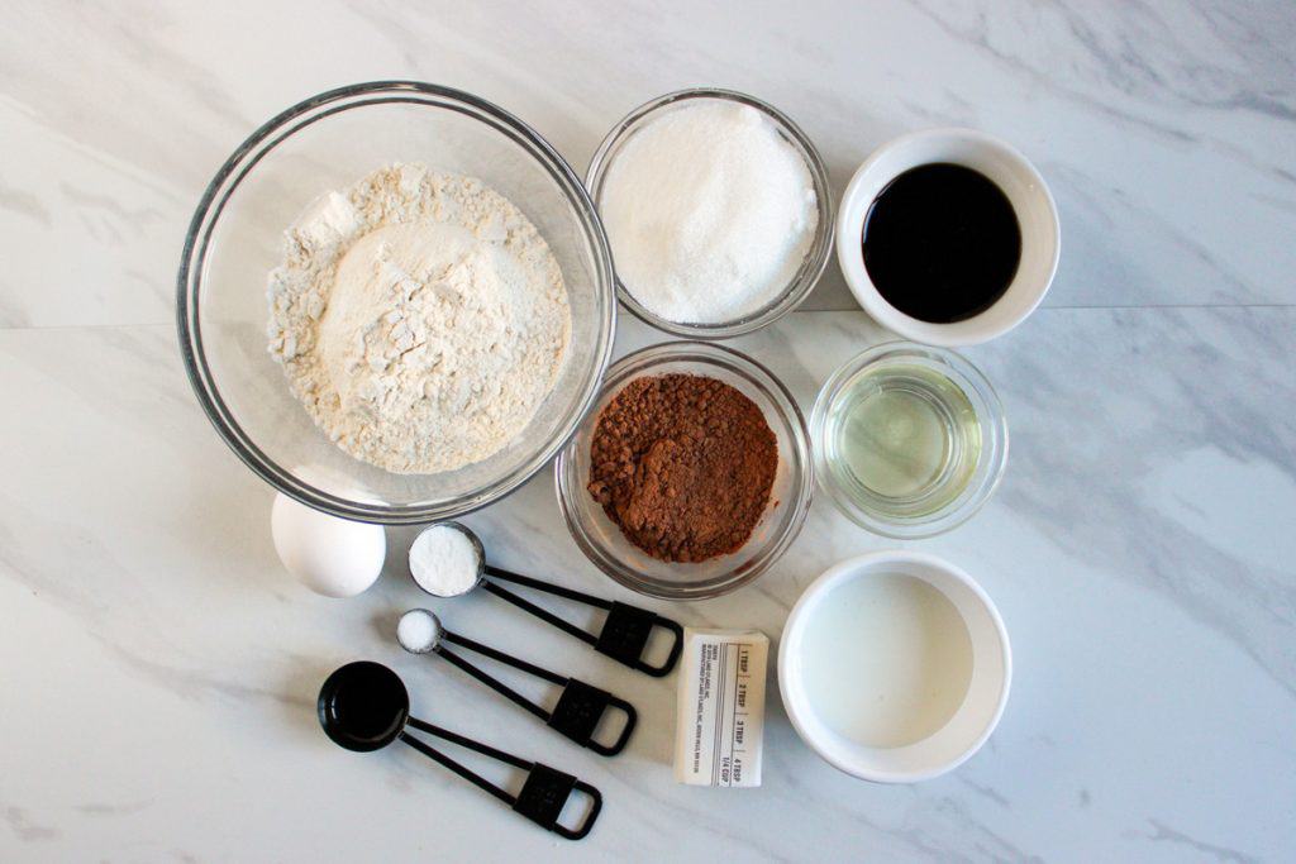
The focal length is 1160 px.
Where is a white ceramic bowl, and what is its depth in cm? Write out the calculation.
Position in the image: (961, 720)
Edge pixels: (787, 707), (1008, 640)
Size in the image = √((1008 - 787)² + (707 - 640)²) = 231 px
Physical size ≈ 9.2 cm
Distance from the camera = focal length · physical size / size in the image = 1160 · 9.2 / 231 = 46.2 cm
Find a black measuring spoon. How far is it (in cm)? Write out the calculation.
Position in the image: (386, 720)
Edge pixels: (322, 687), (594, 819)
Size in the image = √((594 - 322)² + (819 - 687)²) = 302 px
Physical size ≈ 12.6 cm
Distance from the camera = focal length · physical size / size in the image = 1160 · 12.6 / 302 = 48.4 cm
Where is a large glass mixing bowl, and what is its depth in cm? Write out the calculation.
Position in the image: (256, 249)
Edge pixels: (252, 467), (496, 109)
Size in the image = √((496 - 252)² + (467 - 109)²) = 433 px
Physical size ≈ 16.3 cm
Distance from the camera = focal length · physical size / size in the image = 1160 · 16.3 / 433 = 43.7 cm
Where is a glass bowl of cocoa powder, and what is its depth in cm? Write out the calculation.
Position in the image: (686, 471)
Edge pixels: (618, 582), (756, 362)
Size in the image = √((756 - 618)² + (582 - 362)²) = 260 px
Physical size ≈ 10.6 cm
Distance from the camera = focal length · physical size / size in the image = 1160 · 10.6 / 260 = 47.3 cm
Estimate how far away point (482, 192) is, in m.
0.439
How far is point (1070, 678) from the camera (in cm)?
49.5
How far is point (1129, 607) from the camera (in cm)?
49.5
